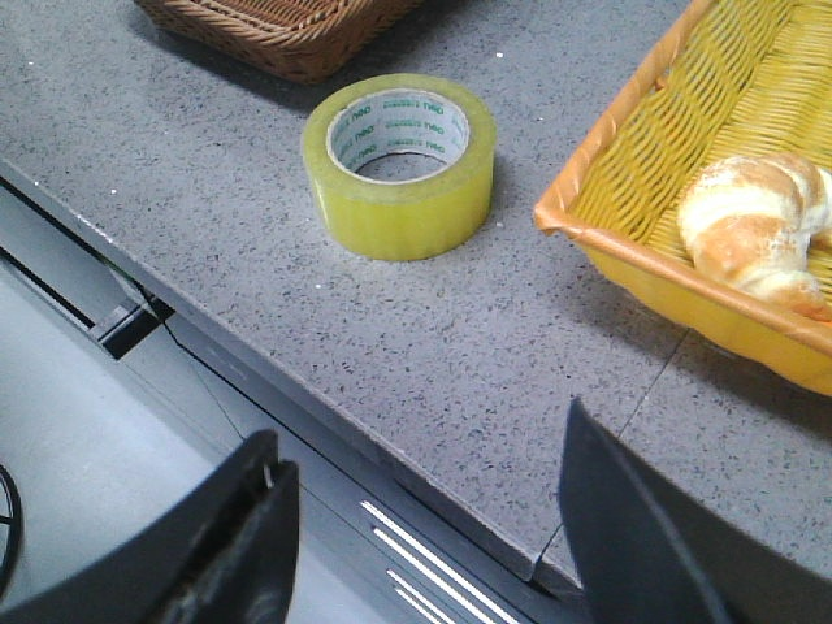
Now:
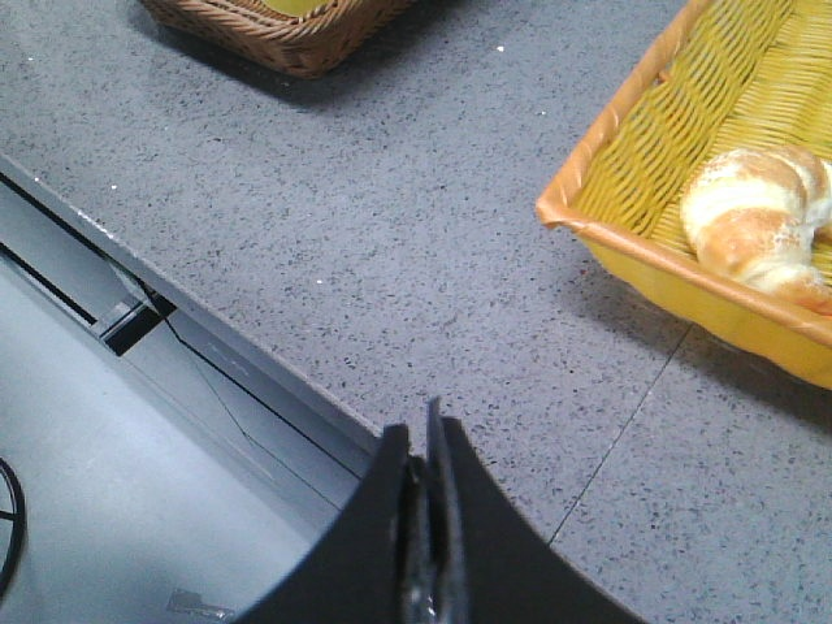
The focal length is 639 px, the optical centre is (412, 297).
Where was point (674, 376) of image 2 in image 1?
[670, 381]
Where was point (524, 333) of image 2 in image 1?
[522, 338]
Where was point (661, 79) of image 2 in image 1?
[658, 86]
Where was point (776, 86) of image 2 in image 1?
[773, 93]
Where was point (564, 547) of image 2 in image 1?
[561, 552]
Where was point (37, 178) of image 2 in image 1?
[36, 182]
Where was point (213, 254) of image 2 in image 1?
[212, 258]
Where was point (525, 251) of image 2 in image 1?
[523, 256]
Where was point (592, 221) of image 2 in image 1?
[589, 227]
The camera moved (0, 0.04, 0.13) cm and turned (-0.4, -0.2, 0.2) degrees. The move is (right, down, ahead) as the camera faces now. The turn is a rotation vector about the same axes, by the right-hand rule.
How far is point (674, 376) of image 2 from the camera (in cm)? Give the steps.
In image 1: (670, 381)
Lens distortion: small
Corrected for the turn = (670, 381) rotated by (0.4, 0.2, -0.2) degrees = (673, 376)
Disparity in x = 673 - 674 = -1 px, too small to triangulate
Depth by eye ≈ 31.4 cm
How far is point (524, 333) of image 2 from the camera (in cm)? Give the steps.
In image 1: (522, 338)
Lens distortion: small
Corrected for the turn = (522, 338) rotated by (0.4, 0.2, -0.2) degrees = (524, 333)
Disparity in x = 524 - 524 = 0 px, too small to triangulate
Depth by eye ≈ 33.4 cm
